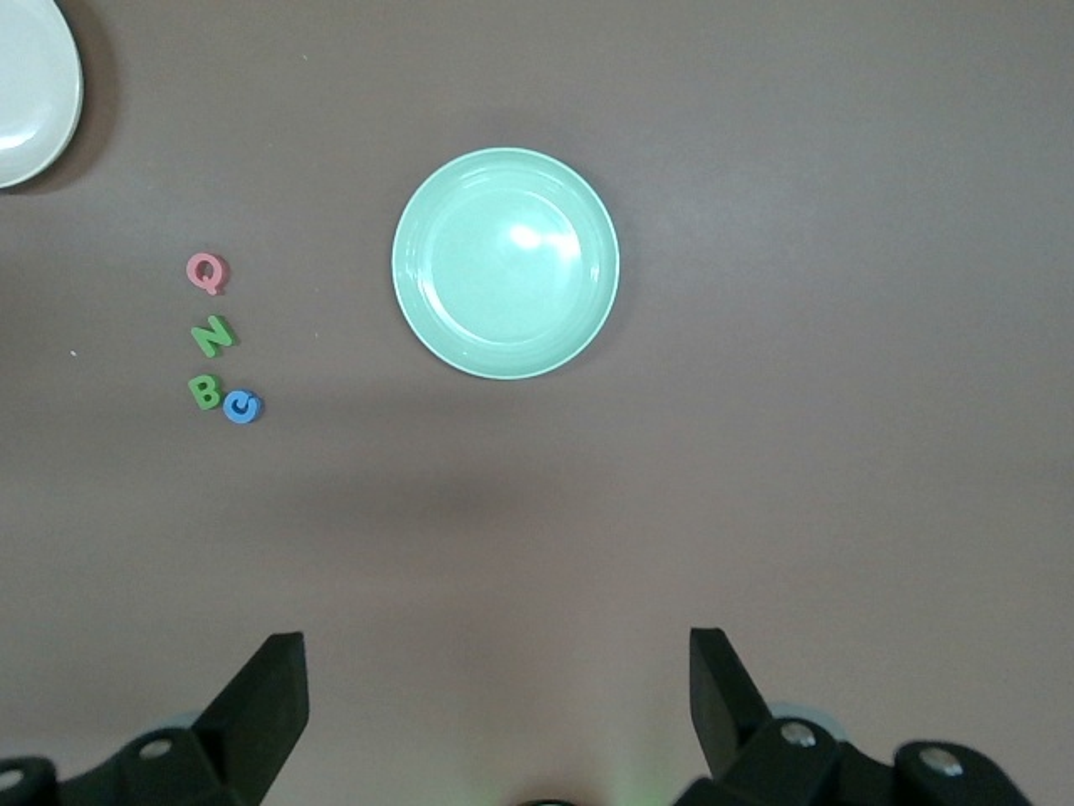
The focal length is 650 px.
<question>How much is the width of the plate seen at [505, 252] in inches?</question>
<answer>7.7</answer>
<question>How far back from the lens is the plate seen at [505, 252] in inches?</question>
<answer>23.0</answer>
